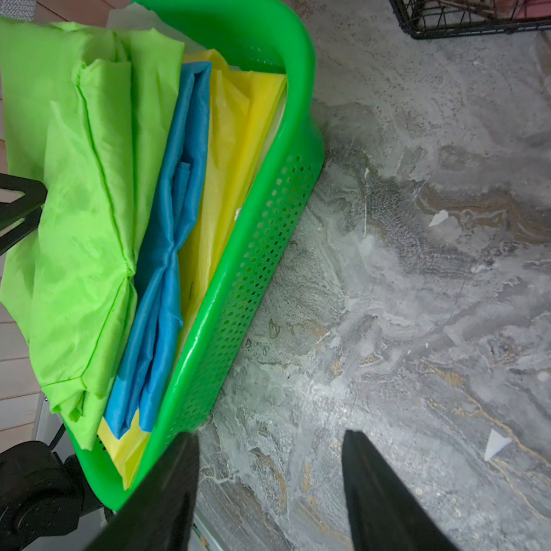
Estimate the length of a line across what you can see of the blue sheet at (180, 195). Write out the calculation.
Physical size ~ 23.5 cm
Edges: (131, 428), (209, 63)
Apparent size = sqrt((209 - 131)**2 + (428 - 63)**2) = 373 px
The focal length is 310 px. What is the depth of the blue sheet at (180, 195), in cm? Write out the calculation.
Depth = focal length * physical size / apparent size = 310 * 23.5 / 373 = 19.5 cm
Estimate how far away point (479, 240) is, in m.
0.20
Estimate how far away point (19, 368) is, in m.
0.56
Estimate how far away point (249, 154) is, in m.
0.19
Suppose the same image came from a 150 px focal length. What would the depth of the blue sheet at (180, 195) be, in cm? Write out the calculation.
Depth = focal length * physical size / apparent size = 150 * 23.5 / 373 = 9.5 cm
